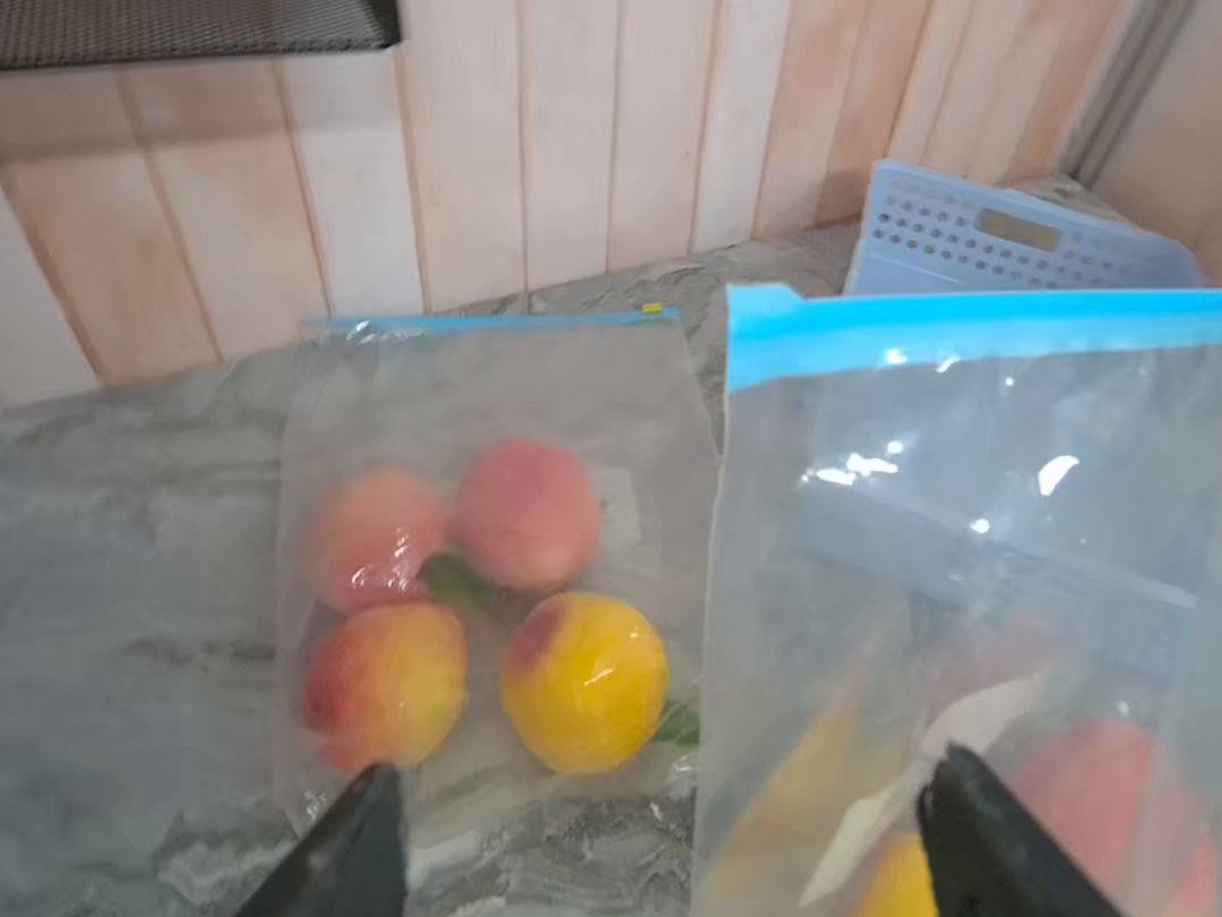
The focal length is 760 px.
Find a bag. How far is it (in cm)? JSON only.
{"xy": [466, 405], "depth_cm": 50.0}
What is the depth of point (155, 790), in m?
0.334
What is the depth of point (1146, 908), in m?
0.199
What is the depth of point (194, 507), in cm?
43.1
